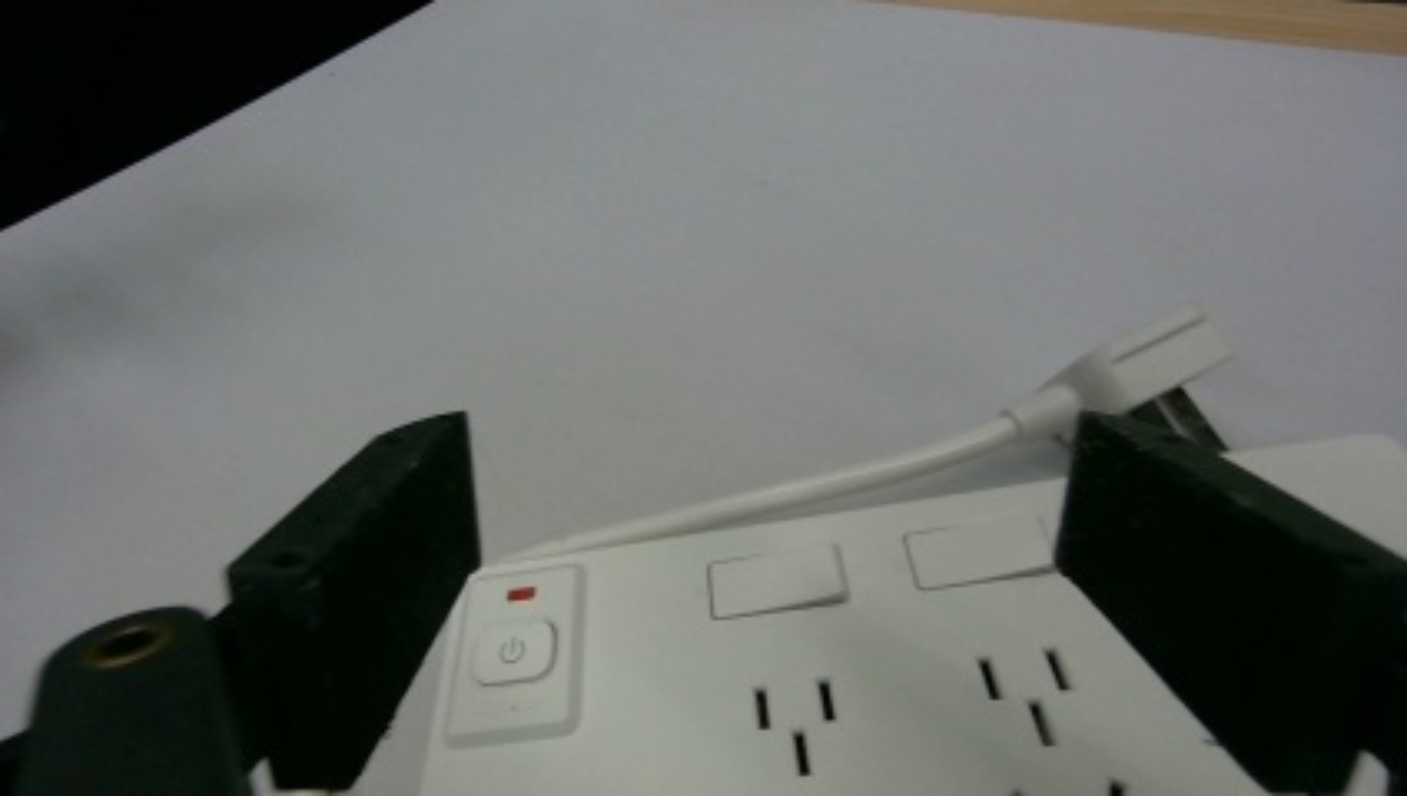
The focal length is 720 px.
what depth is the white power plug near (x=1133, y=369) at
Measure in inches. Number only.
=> 6.6
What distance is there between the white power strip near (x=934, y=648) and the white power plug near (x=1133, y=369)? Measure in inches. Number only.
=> 3.2
